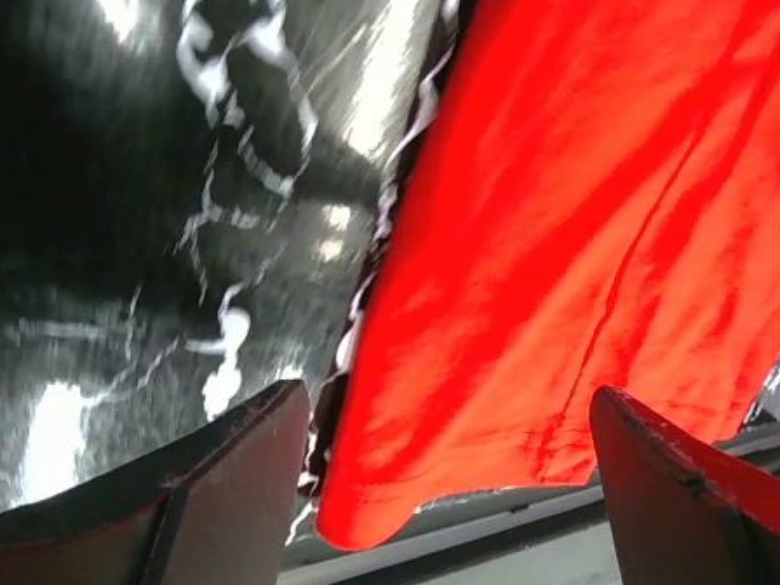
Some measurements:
Prompt: Quick one: is the red cloth located at x=688, y=101 leftward of the tool tip?
[A] No
[B] Yes
Response: [A]

Prompt: With 20 cm more along my pointing direction, would I still be short of the red cloth located at x=688, y=101?
[A] No
[B] Yes
Response: [A]

